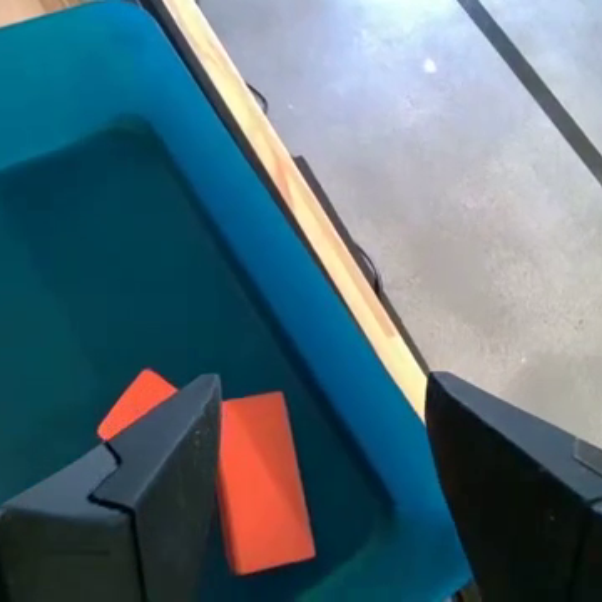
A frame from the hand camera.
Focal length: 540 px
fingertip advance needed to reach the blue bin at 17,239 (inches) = 6
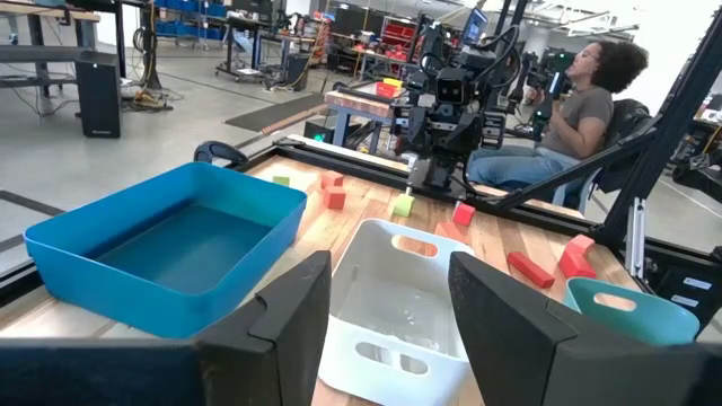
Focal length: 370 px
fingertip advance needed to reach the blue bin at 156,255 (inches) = 11
